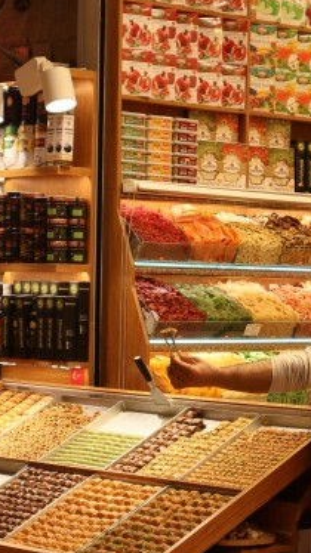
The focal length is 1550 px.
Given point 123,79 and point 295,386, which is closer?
point 295,386

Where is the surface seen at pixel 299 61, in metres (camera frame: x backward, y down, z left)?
(-8.43, -1.18, -0.79)

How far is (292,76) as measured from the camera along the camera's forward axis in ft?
27.5

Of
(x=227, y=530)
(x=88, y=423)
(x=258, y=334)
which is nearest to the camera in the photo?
(x=227, y=530)

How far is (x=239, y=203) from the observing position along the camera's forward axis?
8.09 meters

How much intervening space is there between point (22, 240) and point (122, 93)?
0.87 metres

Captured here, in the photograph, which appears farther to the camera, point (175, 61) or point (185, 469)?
point (175, 61)

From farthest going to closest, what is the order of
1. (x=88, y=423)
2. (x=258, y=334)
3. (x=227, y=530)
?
(x=258, y=334), (x=88, y=423), (x=227, y=530)

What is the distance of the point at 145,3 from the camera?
7.61 m

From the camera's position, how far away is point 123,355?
7.25 metres

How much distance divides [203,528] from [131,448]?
0.95 metres

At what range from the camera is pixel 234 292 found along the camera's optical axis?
770 centimetres

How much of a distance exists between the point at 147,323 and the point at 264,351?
102cm

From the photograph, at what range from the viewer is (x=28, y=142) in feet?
24.1

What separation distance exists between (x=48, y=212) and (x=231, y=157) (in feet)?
4.21

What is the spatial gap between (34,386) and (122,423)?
2.69 ft

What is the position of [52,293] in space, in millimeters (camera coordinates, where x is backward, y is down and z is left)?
(-7293, 80, 483)

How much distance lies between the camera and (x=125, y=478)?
579cm

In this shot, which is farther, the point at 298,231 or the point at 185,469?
the point at 298,231

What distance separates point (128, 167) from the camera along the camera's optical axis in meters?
7.46

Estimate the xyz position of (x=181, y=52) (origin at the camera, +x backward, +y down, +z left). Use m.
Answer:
(-7.77, -1.13, -0.13)

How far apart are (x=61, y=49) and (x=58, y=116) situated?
0.55 m

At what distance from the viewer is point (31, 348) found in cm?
734
